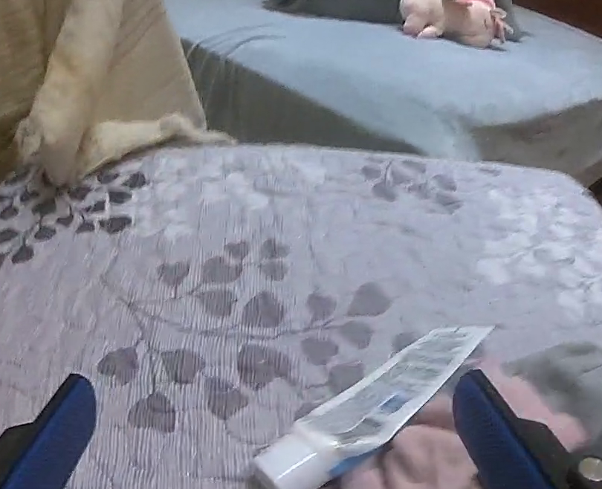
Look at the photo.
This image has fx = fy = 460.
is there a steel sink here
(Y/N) N
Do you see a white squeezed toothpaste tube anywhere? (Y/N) Y
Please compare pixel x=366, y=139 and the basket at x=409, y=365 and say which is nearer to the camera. can't see any basket
